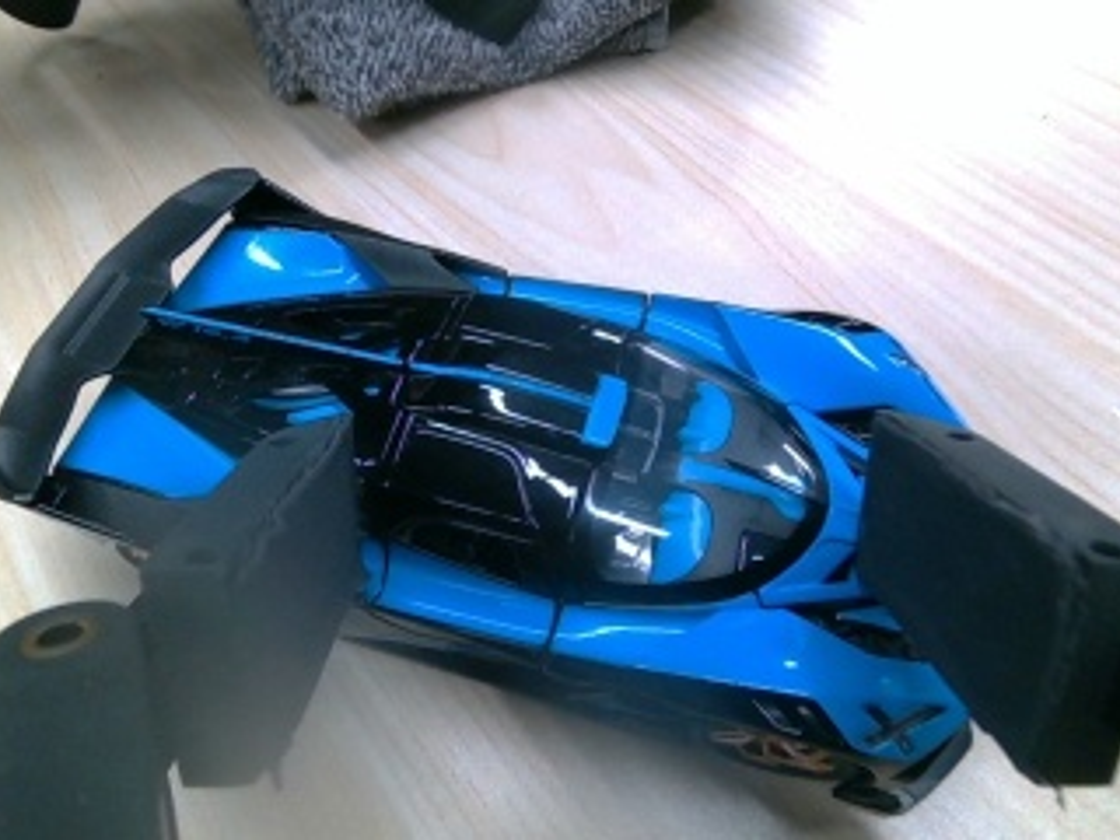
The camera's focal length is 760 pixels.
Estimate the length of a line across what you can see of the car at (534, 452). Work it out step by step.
Physical size ≈ 12.6 cm
Endpoints: (76, 296), (855, 561)
Size in pixels = √((855 − 76)² + (561 − 296)²) = 823 px
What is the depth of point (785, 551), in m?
0.10
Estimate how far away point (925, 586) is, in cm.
7.8
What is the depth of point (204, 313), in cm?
12.6
